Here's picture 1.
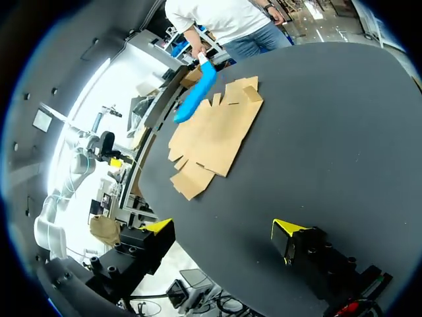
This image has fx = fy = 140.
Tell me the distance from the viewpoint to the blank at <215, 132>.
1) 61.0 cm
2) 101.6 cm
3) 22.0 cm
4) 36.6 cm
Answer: 4)
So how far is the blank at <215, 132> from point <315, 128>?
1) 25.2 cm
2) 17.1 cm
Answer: 1)
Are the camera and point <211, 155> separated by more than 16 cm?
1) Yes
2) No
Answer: 1)
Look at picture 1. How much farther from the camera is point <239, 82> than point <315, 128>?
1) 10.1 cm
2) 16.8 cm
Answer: 2)
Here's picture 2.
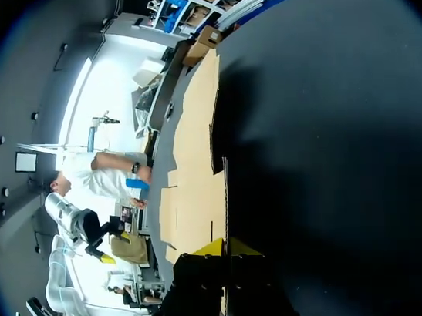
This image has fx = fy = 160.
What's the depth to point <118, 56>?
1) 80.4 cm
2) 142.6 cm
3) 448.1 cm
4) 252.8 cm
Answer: 4)
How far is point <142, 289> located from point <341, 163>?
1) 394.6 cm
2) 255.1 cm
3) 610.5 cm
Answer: 1)
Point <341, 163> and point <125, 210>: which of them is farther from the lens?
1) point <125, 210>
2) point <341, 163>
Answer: 1)
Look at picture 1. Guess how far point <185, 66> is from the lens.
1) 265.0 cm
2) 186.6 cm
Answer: 2)
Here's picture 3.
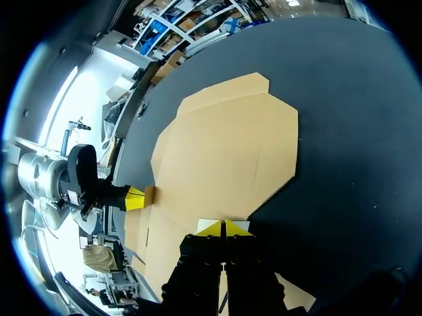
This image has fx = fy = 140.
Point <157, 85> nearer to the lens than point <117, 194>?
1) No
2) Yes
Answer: 1)
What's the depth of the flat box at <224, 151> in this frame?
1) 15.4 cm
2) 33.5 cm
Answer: 1)
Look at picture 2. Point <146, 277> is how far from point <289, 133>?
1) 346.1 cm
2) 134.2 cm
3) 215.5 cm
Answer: 1)
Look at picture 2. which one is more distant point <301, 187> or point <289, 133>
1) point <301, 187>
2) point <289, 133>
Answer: 2)
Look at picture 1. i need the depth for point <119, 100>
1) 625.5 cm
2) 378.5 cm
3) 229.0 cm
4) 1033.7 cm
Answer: 3)
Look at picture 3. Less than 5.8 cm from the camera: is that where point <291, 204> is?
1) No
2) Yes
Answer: 1)
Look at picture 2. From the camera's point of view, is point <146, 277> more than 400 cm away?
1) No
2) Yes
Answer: 1)
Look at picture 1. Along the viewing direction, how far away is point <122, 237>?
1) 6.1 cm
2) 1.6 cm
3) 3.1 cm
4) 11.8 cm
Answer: 1)
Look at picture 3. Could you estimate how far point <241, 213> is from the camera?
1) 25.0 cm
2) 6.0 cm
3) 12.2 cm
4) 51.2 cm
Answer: 3)
